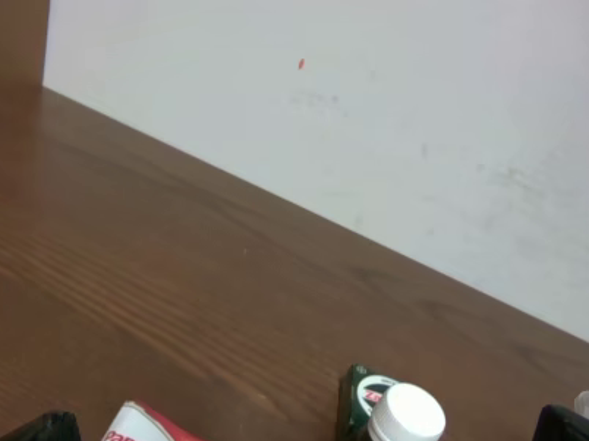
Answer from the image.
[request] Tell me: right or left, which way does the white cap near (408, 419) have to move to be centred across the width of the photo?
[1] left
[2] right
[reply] [1]
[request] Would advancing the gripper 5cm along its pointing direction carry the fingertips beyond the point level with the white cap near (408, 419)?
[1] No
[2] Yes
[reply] [1]
